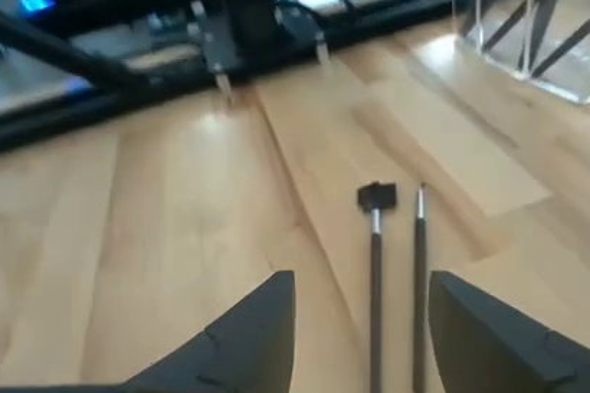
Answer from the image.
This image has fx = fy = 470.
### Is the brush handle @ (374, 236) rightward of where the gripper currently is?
yes

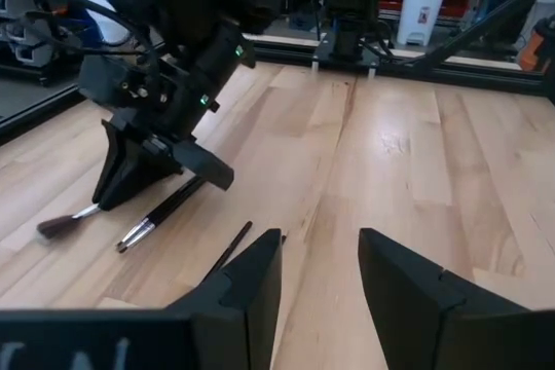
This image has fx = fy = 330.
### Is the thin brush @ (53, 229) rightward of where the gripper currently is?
no

